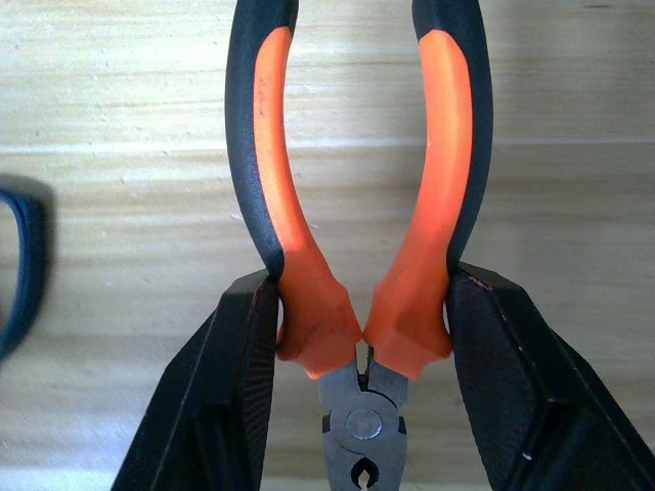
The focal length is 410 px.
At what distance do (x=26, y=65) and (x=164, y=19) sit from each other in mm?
66

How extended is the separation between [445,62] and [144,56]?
14.7cm

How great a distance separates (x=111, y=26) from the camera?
176 mm

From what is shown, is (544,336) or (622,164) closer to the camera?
(544,336)

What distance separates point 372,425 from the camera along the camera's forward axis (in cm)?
9.7

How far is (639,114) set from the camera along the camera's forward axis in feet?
0.516

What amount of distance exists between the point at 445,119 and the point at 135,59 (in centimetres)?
15.3

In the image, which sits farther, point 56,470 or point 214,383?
point 56,470

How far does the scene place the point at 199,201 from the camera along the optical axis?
0.556 ft

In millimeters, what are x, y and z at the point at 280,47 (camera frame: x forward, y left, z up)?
(81, 9, 40)

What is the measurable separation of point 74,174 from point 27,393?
0.098m

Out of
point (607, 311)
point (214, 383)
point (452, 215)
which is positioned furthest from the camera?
point (607, 311)

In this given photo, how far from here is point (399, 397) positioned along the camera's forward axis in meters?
0.095

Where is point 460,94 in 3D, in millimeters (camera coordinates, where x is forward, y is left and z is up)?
(80, -27, 30)

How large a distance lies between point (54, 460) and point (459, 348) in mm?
181

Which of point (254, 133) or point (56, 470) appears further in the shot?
point (56, 470)

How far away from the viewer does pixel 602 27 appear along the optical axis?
16.0 cm

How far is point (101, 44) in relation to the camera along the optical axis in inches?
6.93

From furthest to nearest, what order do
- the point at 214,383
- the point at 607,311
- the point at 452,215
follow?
the point at 607,311 > the point at 452,215 > the point at 214,383

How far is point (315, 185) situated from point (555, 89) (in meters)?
0.103

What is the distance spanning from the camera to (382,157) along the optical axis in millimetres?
166

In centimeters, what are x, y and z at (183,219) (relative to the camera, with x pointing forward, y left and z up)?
(17.0, 5.9, 1.1)

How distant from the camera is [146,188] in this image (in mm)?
172
